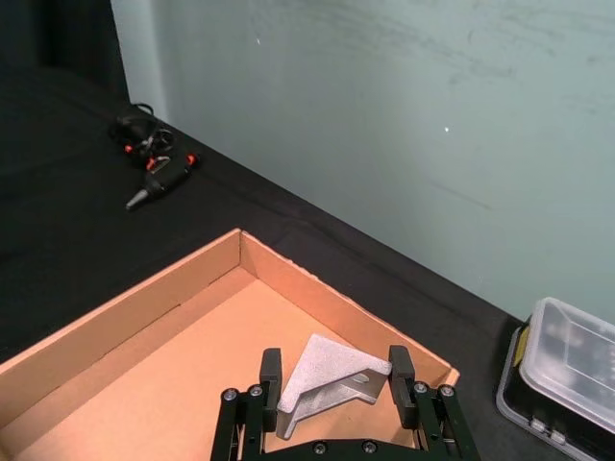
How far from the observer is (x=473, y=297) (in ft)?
1.167

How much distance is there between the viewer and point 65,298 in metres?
0.291

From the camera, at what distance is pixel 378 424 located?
248mm

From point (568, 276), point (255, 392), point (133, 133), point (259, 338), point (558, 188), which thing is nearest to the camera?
point (255, 392)

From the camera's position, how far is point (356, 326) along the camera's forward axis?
0.928 feet

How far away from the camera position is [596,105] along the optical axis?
449mm

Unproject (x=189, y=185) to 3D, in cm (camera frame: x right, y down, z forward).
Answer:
(-13.3, -5.2, 43.0)

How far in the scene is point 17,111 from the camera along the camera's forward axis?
1.657ft

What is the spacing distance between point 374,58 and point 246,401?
1.921ft

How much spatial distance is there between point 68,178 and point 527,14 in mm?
566

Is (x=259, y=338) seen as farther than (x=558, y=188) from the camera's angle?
No

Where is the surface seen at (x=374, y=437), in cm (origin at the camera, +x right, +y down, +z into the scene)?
(4.3, 13.2, 24.1)

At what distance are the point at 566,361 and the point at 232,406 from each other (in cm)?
23.3

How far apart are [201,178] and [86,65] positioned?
1.824ft

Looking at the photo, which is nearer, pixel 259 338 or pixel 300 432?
pixel 300 432

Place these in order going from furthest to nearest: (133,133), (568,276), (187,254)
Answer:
(568,276) → (133,133) → (187,254)

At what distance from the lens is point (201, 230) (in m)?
0.377

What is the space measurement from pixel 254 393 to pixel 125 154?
414 mm

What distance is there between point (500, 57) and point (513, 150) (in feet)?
0.413

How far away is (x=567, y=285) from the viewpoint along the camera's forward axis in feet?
1.844

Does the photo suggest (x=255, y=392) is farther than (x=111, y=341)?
No

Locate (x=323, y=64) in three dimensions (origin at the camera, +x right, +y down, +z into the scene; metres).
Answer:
(0.029, -0.290, 0.656)

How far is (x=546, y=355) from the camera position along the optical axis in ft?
0.823
